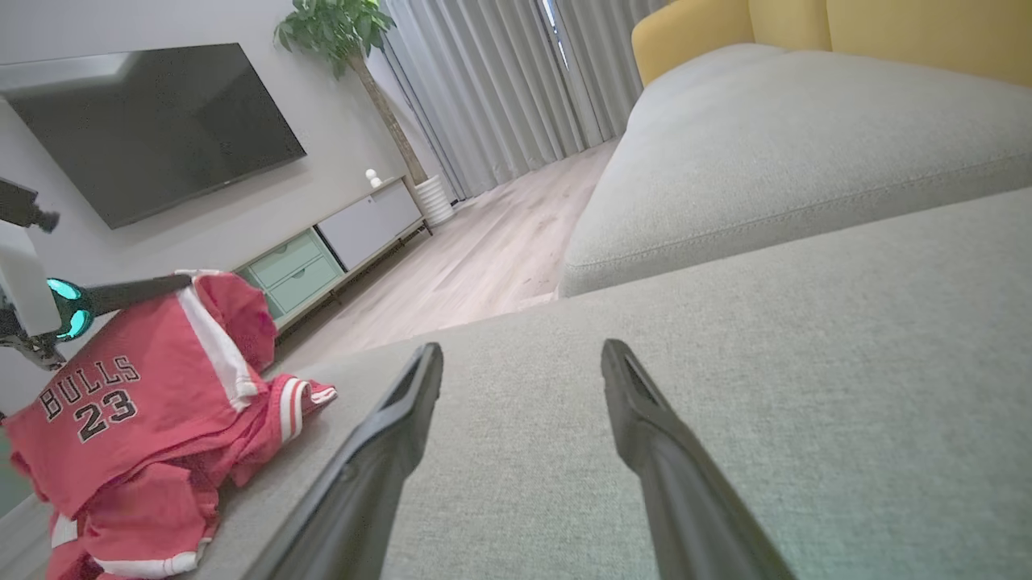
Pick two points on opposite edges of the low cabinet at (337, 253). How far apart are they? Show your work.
True size ≈ 34.1 cm
Endpoints: (317, 222), (351, 275)
Apparent size = √((351 − 317)² + (275 − 222)²) = 63 px
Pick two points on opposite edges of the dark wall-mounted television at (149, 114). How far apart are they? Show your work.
True size ≈ 76.1 cm
Endpoints: (126, 53), (183, 202)
Apparent size = √((183 − 126)² + (202 − 53)²) = 160 px
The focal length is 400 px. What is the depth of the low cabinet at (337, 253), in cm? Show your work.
Depth = focal length × true size / apparent size = 400 × 34.1 / 63 = 216.5 cm
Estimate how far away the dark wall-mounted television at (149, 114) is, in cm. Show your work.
Depth = focal length × true size / apparent size = 400 × 76.1 / 160 = 190.2 cm
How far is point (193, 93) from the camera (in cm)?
204.2
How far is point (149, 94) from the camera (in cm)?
186.5
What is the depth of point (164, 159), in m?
1.88
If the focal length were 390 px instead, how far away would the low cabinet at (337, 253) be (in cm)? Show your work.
Depth = focal length × true size / apparent size = 390 × 34.1 / 63 = 211.1 cm
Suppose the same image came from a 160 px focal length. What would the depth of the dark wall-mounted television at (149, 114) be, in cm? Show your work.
Depth = focal length × true size / apparent size = 160 × 76.1 / 160 = 76.1 cm
